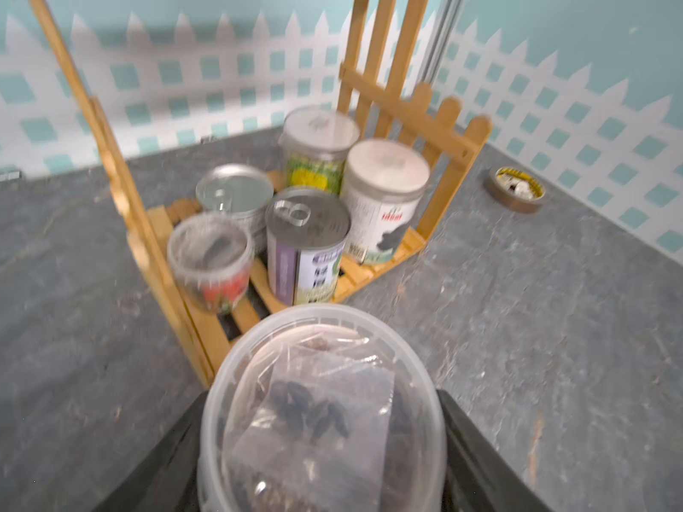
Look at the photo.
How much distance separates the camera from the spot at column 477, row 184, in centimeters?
52.1
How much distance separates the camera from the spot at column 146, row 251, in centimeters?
12.1
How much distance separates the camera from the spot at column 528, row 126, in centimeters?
63.1
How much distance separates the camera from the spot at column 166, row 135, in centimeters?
45.2
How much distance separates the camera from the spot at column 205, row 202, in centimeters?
26.1
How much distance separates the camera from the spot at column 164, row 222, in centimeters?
31.6
